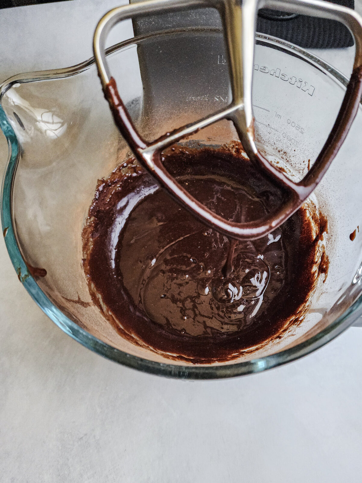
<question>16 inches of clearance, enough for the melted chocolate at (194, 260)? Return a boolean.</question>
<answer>True</answer>
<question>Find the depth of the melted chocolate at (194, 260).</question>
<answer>38.6 centimeters</answer>
